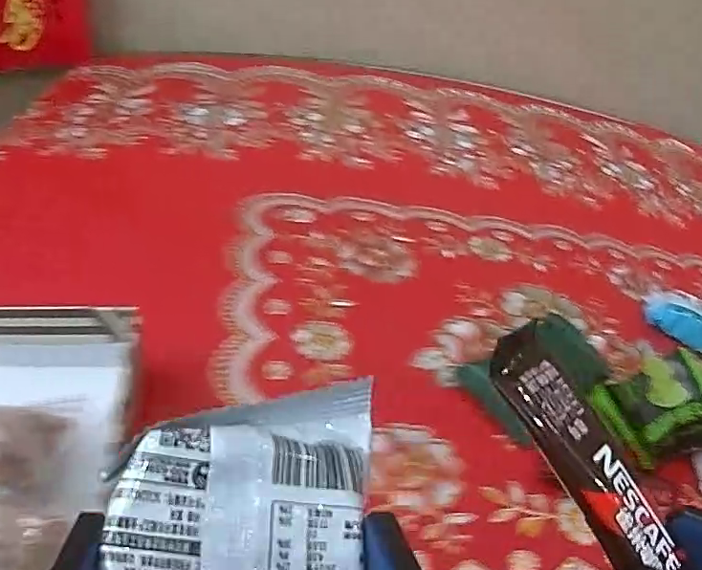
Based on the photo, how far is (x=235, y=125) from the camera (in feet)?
1.59

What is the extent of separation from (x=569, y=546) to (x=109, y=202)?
0.34m

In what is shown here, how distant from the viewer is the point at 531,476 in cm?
25.5

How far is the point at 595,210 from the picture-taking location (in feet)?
1.56

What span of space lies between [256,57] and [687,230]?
19.24 inches

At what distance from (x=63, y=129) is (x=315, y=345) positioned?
1.056ft

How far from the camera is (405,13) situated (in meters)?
0.63

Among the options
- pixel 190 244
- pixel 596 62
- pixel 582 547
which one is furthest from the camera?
pixel 596 62

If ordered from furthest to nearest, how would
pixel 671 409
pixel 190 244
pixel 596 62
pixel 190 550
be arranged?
pixel 596 62 > pixel 190 244 > pixel 671 409 > pixel 190 550

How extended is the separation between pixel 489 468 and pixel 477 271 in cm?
14.9

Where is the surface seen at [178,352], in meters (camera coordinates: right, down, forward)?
(-0.084, 0.032, 0.275)

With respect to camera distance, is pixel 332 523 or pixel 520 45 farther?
pixel 520 45

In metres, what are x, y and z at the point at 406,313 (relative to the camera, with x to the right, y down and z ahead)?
(0.031, 0.015, 0.326)

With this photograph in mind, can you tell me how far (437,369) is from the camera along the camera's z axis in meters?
0.30

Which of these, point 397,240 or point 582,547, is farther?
point 397,240

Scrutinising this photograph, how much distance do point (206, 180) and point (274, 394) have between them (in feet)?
0.65

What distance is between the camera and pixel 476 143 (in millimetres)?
532

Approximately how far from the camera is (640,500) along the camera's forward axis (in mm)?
128

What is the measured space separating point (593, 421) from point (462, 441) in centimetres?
13.1

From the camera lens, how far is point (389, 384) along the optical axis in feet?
0.93

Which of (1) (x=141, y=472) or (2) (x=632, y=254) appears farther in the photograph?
(2) (x=632, y=254)

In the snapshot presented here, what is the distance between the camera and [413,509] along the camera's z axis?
231mm

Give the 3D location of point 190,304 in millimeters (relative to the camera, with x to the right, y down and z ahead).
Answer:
(-85, 10, 304)
